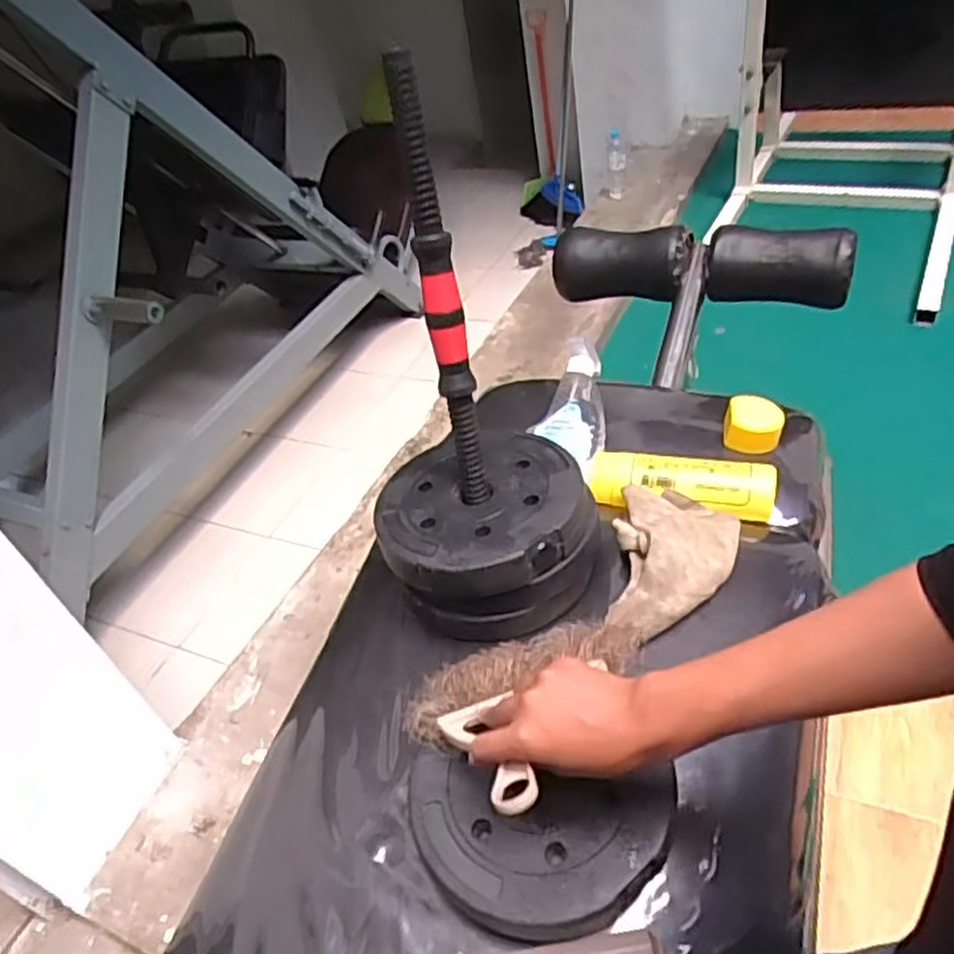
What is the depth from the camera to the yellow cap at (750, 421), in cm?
86.7
